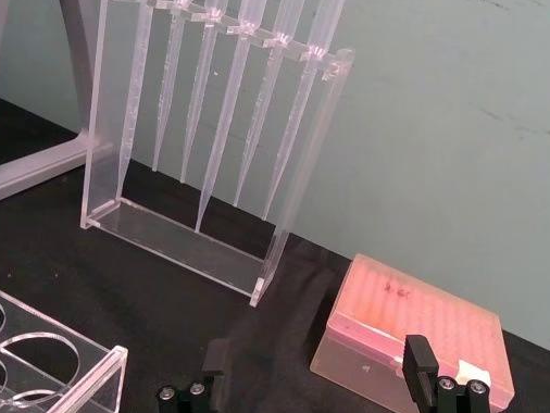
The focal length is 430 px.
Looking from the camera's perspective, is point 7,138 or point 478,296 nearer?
point 7,138

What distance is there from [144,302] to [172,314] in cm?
2.2

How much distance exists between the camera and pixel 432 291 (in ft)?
1.014

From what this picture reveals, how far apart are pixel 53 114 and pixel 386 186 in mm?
673

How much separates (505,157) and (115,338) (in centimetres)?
57.8

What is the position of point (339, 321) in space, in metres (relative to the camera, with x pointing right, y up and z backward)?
(0.041, -0.072, -0.266)

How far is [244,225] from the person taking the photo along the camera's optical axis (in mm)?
414

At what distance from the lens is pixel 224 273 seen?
13.58 inches

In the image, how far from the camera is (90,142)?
0.313 meters

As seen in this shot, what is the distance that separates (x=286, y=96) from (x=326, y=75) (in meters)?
0.441

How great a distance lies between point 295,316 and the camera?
1.079ft

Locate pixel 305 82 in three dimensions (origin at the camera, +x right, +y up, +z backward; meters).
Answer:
(0.019, 0.077, -0.265)

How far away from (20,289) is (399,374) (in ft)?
0.832

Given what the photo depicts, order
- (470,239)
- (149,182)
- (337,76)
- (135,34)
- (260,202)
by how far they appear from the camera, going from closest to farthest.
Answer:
(337,76)
(135,34)
(149,182)
(470,239)
(260,202)

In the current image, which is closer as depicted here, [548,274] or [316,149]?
[316,149]

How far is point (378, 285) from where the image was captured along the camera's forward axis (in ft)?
0.979

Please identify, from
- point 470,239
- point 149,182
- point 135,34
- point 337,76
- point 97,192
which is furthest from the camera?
point 470,239

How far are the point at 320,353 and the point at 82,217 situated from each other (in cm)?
21.3

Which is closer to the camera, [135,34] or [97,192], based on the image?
[135,34]

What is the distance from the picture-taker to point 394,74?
620mm

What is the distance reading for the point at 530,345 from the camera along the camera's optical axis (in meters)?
0.380

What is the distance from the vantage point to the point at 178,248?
35.2 centimetres

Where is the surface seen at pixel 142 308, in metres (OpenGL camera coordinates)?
(-0.092, -0.071, -0.297)
